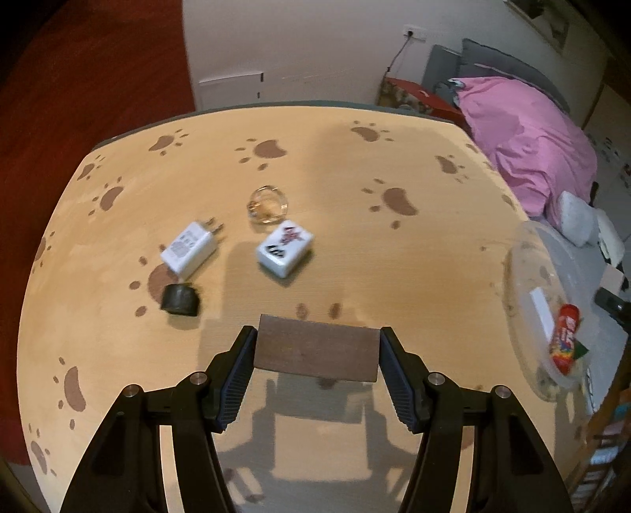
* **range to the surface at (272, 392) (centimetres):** 15.3
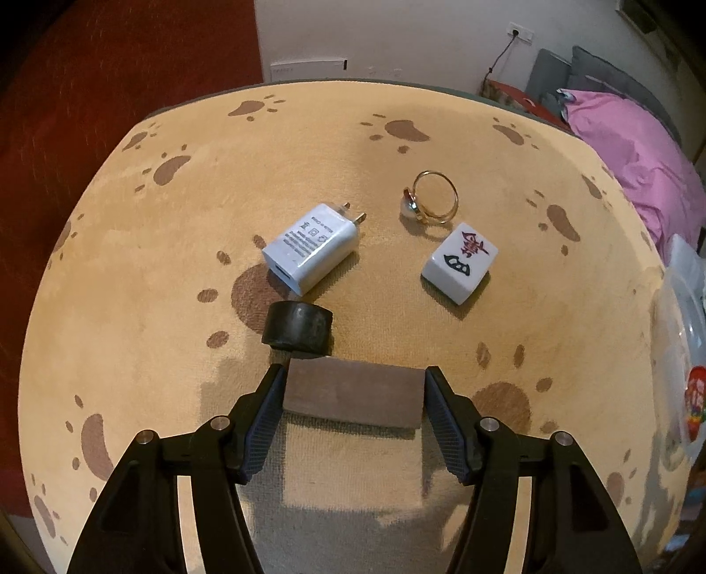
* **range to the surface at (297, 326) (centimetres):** 11.3
